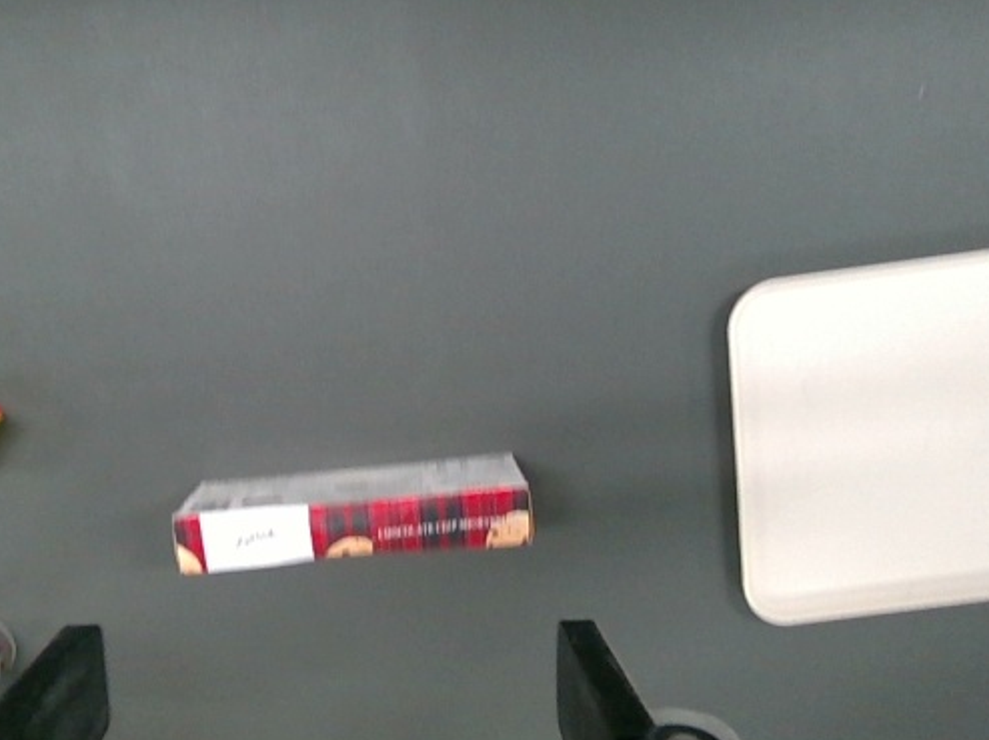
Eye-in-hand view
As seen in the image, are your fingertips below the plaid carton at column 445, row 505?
Yes.

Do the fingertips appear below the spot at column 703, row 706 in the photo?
No.

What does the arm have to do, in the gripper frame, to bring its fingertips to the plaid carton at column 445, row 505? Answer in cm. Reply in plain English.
Move the gripper 5.5cm right, 8.7cm down and 33.0cm forward.

